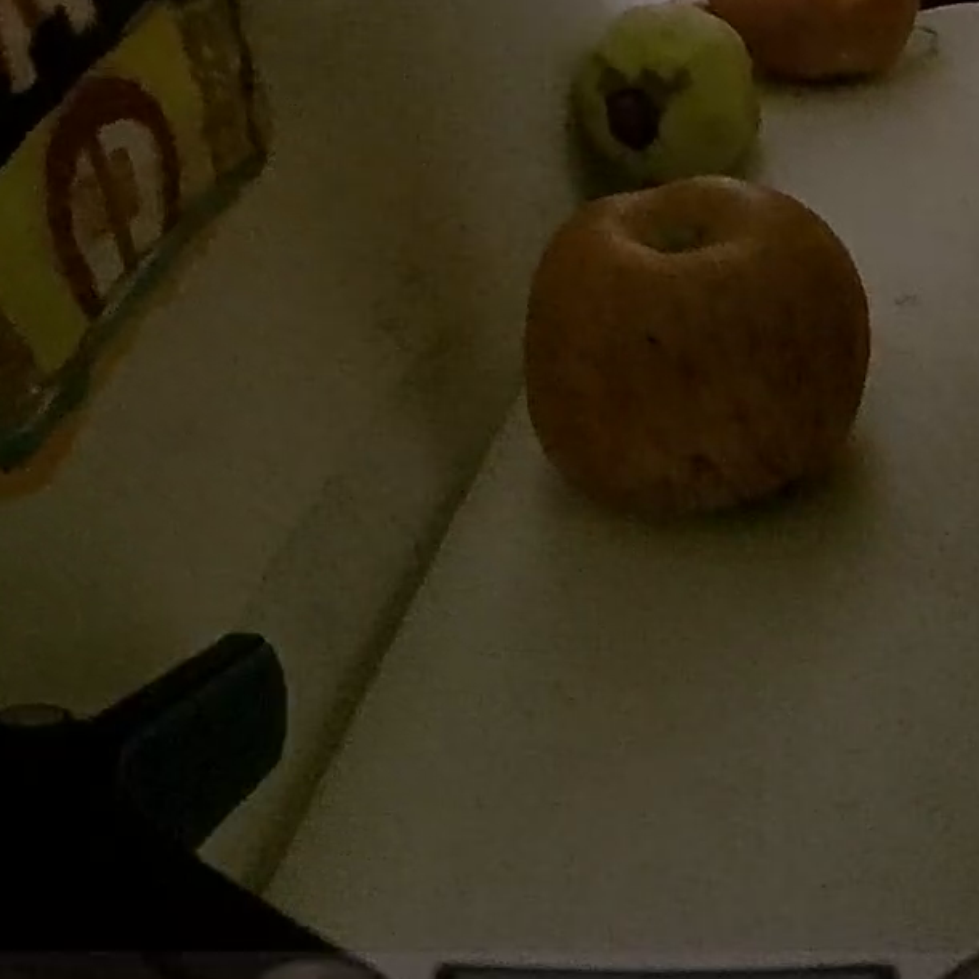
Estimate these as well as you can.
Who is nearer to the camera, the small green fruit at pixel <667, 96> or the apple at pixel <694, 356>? apple
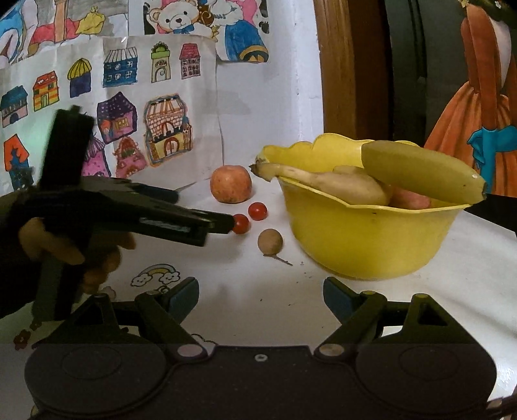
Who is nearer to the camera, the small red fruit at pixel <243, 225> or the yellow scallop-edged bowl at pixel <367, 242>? yellow scallop-edged bowl
